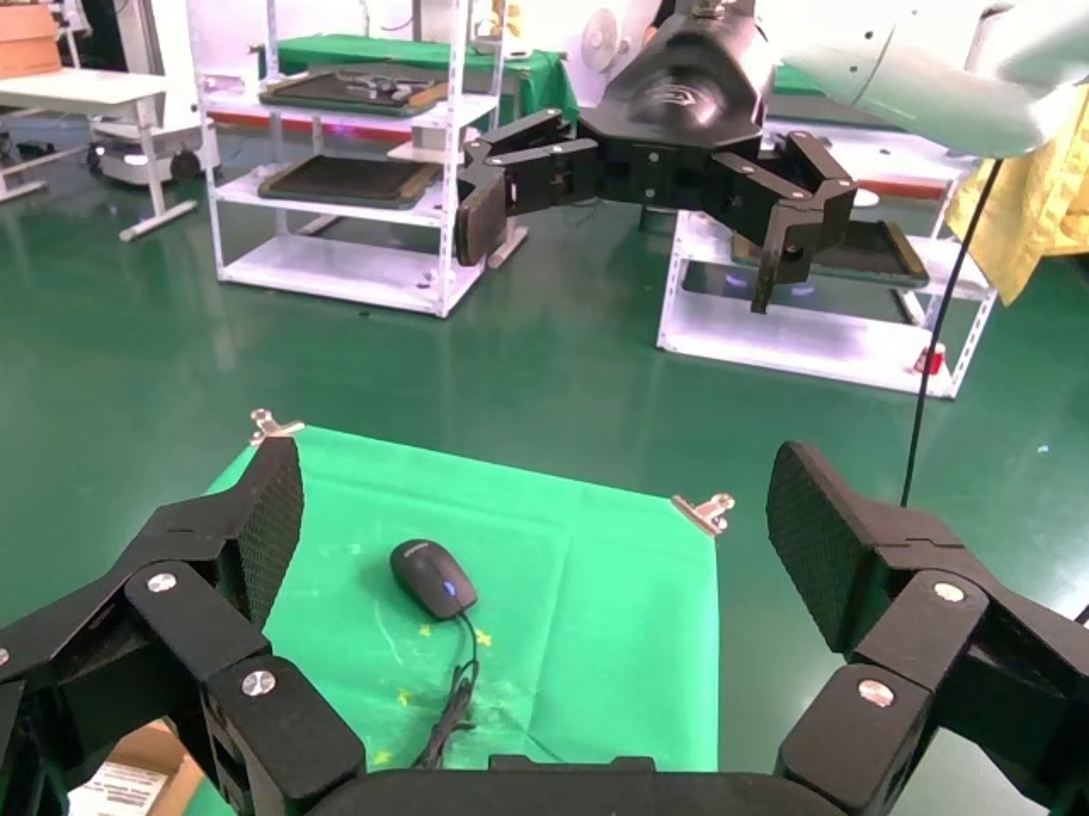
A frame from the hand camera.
The width of the mouse at (431, 577) is 5.2 cm.
Measured from the camera, the mouse at (431, 577) is 70.6 cm away.
Physically, the mouse at (431, 577) is about 8.9 cm in length.
